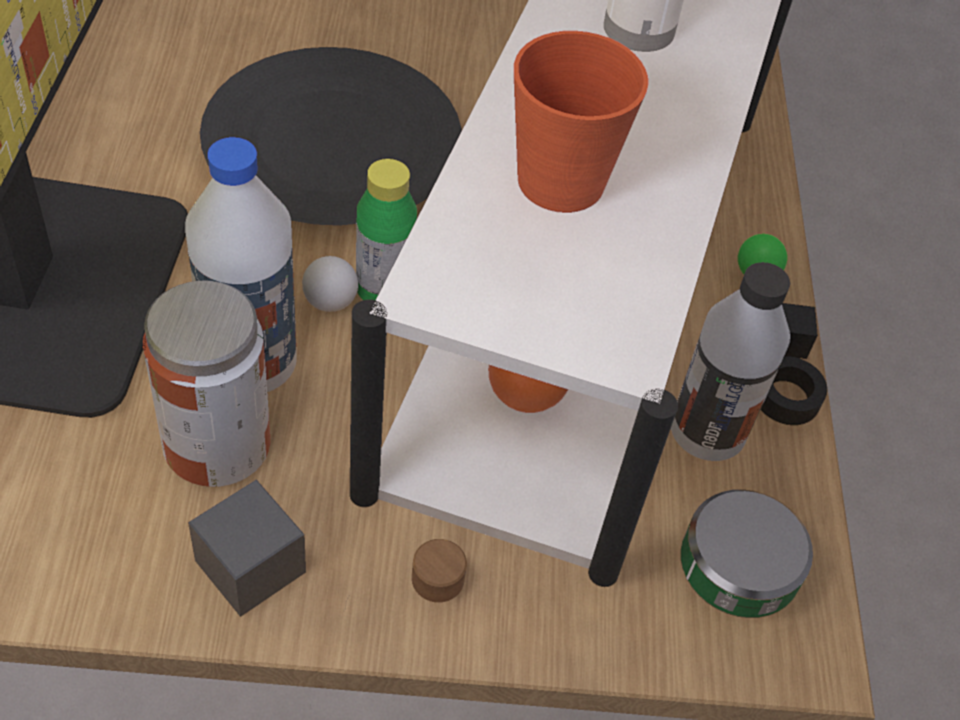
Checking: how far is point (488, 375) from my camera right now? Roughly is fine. Approx. 94 cm
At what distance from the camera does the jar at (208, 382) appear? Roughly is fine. Approx. 80 cm
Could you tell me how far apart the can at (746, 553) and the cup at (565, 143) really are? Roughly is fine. Approx. 31 cm
